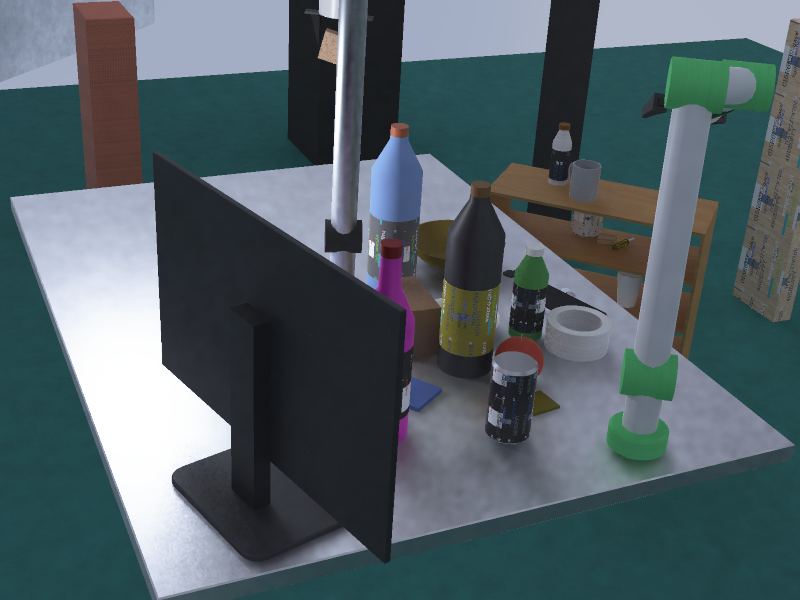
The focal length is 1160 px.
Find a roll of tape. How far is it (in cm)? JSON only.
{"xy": [577, 333], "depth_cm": 187.5}
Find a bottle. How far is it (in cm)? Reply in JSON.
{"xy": [471, 287], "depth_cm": 174.9}
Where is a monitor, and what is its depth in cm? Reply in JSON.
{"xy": [277, 374], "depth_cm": 139.9}
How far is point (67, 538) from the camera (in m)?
2.836
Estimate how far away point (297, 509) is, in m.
1.491
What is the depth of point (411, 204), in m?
1.962
